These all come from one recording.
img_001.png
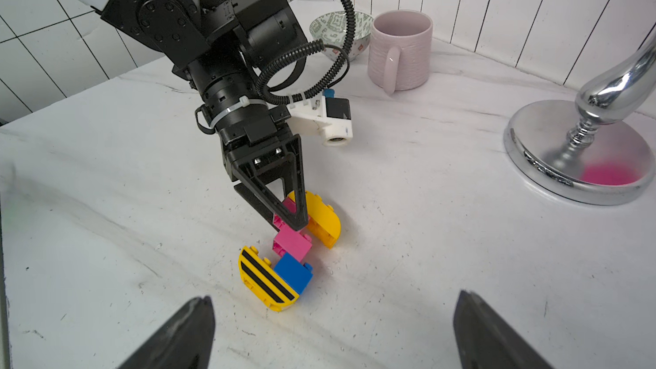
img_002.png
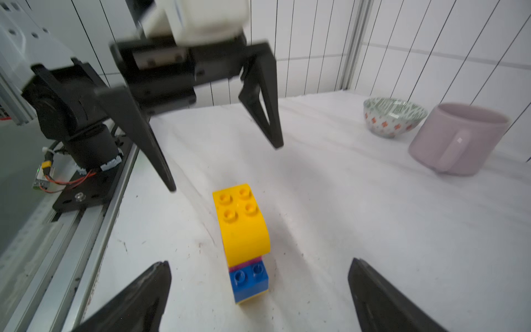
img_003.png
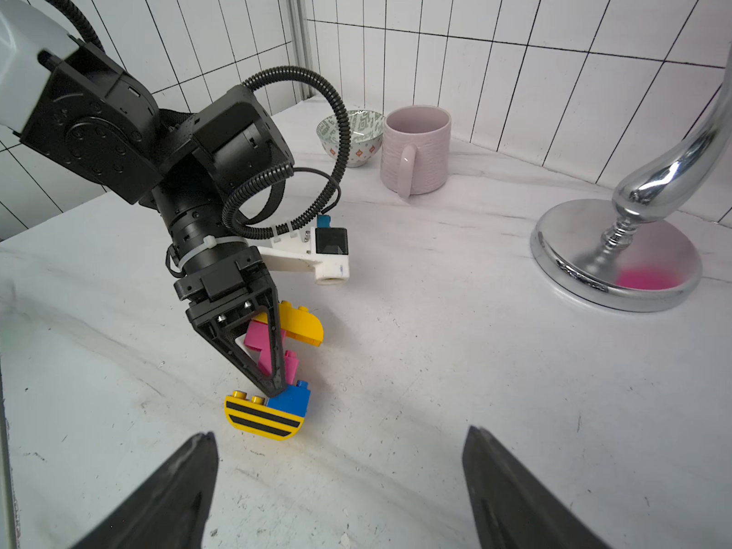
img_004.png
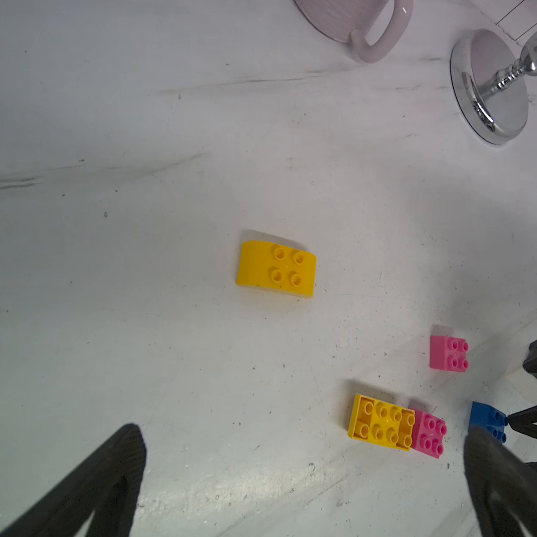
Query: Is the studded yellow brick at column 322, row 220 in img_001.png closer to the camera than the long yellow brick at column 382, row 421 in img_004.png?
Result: nope
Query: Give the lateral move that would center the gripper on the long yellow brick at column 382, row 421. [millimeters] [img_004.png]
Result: 64 millimetres right
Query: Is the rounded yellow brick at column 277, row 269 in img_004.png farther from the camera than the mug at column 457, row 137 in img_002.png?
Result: nope
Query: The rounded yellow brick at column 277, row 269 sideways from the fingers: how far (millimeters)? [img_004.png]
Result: 20 millimetres left
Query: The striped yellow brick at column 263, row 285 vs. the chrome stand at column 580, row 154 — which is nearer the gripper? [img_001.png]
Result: the striped yellow brick
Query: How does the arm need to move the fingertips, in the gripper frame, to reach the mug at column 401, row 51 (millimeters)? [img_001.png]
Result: 96 millimetres right, 8 millimetres up, 375 millimetres forward
